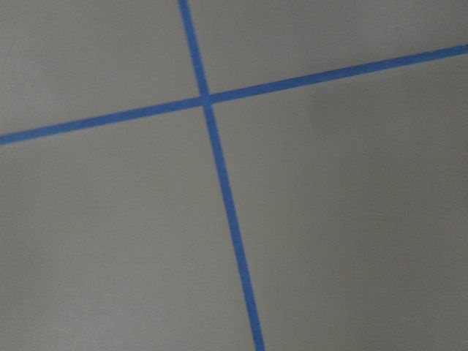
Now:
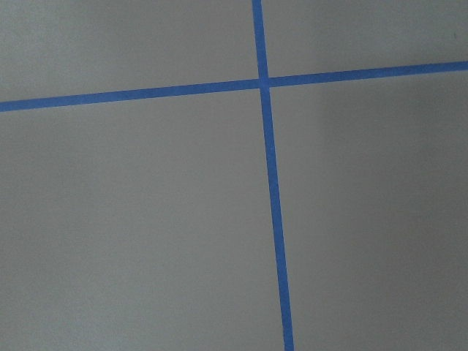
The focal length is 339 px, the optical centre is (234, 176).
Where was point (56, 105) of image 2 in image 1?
out of view
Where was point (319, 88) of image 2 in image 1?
[263, 100]
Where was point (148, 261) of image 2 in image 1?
[107, 293]
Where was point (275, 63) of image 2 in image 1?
[215, 78]
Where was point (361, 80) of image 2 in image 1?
[305, 86]
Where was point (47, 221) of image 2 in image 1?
[1, 263]
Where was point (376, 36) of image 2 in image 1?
[315, 40]
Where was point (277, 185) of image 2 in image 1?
[230, 202]
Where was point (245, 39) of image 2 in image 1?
[181, 57]
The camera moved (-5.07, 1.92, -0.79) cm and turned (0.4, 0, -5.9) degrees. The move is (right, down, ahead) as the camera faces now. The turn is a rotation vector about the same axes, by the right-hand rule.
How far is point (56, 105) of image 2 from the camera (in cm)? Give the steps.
Match in image 1: out of view, so can't triangulate
Depth by eye ≈ 34.3 cm
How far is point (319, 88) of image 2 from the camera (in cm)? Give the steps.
Match in image 1: (263, 100)
Lens distortion: small
Corrected for the turn = (263, 100) rotated by (-0.4, 0, 5.9) degrees = (270, 106)
Disparity in x = 270 − 319 = -49 px
Pixels from centre = 270 − 234 = 36 px
Depth = (focal length × move right − pixels from centre × move ahead) / disparity = (339 × (-5.07) − 36 × (-0.79)) / (-49) = (-1718.73 − (-28.44)) / (-49) = -1690.29 / (-49) = 34.5 cm
